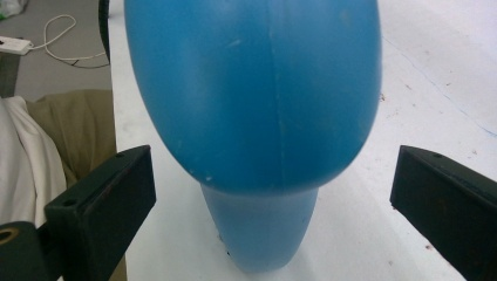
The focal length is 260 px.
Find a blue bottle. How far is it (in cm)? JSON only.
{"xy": [258, 69], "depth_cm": 3.7}
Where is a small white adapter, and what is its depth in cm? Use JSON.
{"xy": [13, 46], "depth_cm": 108.2}
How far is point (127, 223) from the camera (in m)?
0.072
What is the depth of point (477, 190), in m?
0.063
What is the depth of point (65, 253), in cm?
5.6
